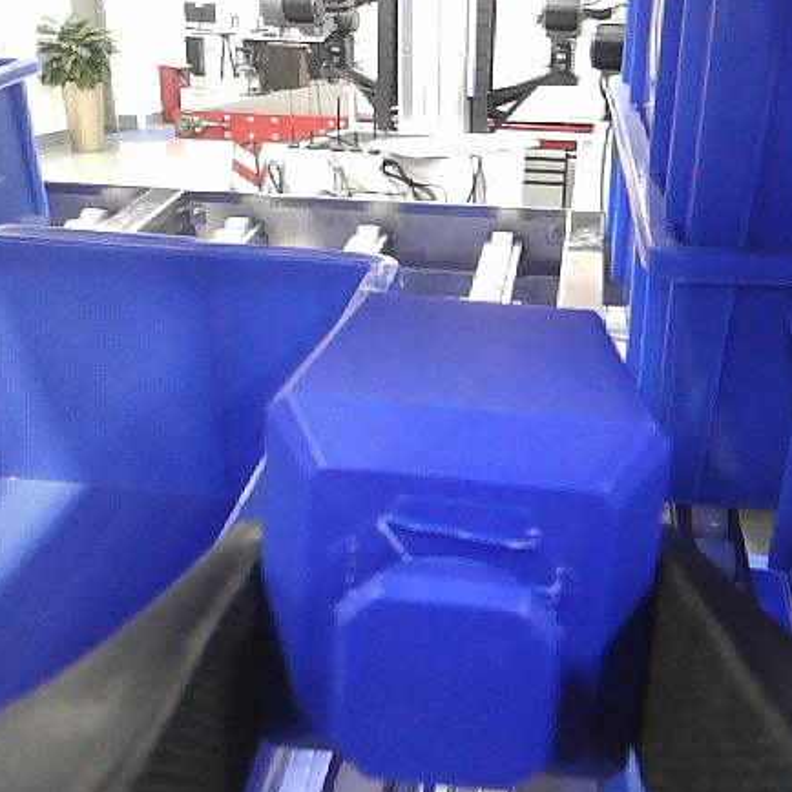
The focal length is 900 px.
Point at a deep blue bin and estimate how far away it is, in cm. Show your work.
Position in the image: (468, 457)
Opposite edges: (269, 525), (656, 559)
Size in the image = √((656 − 269)² + (559 − 525)²) = 388 px
Actual size ≈ 4.3 cm
Depth = focal length × actual size ÷ size in the image = 900 × 4.3 ÷ 388 = 10.0 cm
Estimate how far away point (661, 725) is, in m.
0.098
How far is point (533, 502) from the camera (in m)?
0.089
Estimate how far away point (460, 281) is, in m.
0.964
